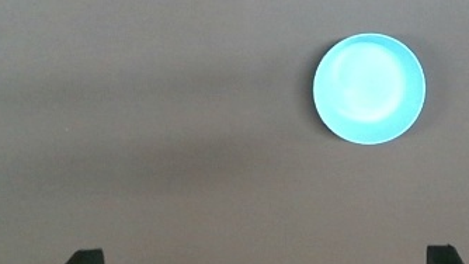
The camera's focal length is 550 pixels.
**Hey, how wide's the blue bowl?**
12.3 cm

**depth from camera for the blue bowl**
60.9 cm

